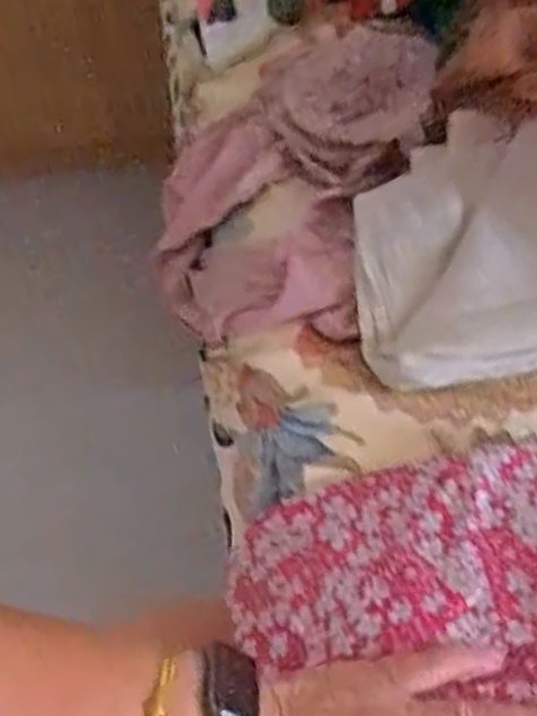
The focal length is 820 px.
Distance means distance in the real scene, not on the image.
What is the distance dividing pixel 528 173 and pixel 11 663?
1.270ft

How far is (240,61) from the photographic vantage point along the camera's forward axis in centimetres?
70.4

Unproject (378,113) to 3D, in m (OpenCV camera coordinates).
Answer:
(0.082, -0.181, 0.618)

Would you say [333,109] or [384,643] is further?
[333,109]

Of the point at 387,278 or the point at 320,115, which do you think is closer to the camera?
the point at 387,278

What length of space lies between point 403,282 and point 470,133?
102 millimetres

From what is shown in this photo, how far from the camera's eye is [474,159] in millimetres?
513

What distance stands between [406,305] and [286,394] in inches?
3.59

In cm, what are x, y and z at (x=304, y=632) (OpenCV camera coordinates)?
(1.8, 13.8, 40.4)

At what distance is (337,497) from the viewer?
444mm

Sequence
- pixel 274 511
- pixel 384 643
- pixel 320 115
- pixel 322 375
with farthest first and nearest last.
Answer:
pixel 320 115 > pixel 322 375 > pixel 274 511 > pixel 384 643

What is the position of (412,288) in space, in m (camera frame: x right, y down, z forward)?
(0.088, -0.042, 0.505)

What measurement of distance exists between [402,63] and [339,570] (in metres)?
0.40

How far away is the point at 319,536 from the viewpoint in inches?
17.02

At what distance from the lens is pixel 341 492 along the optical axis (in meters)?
0.45

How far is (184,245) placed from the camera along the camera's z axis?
2.017 ft

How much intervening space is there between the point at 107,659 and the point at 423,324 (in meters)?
0.27

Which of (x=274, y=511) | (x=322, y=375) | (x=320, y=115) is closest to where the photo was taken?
(x=274, y=511)

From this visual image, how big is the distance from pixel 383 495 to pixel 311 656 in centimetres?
9.2

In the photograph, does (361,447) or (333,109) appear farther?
(333,109)

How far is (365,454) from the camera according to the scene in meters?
0.47

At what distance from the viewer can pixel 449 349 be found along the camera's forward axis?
464mm

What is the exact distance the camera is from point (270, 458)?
18.82 inches
